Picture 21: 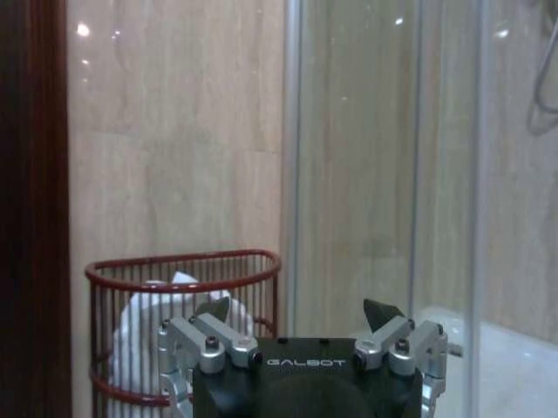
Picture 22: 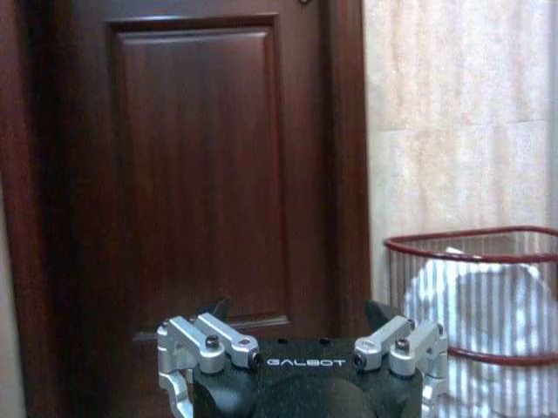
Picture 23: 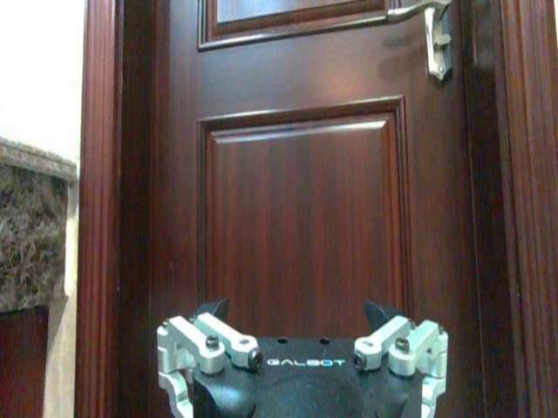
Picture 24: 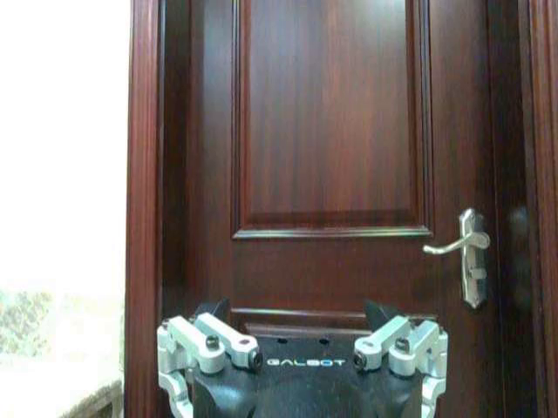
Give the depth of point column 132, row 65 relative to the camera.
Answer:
625 millimeters
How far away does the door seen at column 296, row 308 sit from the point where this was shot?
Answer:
644 millimeters
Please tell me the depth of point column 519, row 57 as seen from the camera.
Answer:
506 millimeters
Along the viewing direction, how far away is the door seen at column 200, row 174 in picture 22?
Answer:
766 millimeters
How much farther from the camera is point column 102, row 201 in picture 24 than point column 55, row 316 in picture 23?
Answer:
92 millimeters
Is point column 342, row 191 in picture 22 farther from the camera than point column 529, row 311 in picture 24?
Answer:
yep
